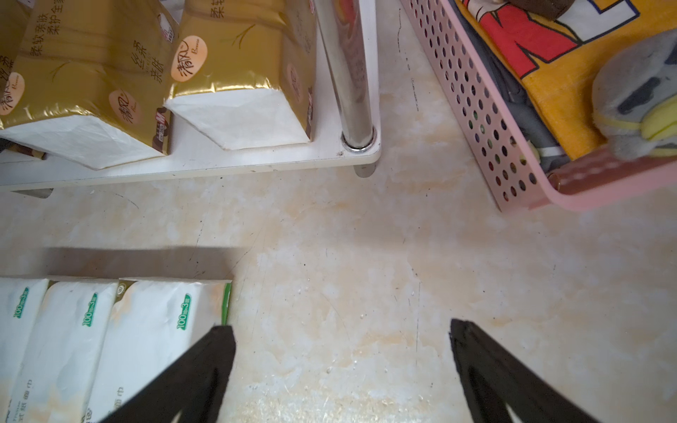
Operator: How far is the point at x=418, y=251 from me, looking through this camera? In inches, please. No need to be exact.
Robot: About 10 in from the camera.
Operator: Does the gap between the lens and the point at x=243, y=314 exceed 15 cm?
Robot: yes
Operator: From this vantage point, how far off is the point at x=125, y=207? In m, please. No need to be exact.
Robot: 0.32 m, roughly.
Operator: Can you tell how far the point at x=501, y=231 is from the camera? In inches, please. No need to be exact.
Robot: I'd say 9 in.
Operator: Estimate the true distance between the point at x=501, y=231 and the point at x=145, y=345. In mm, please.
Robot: That's roughly 340 mm.
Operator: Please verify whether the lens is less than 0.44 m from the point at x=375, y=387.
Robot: yes
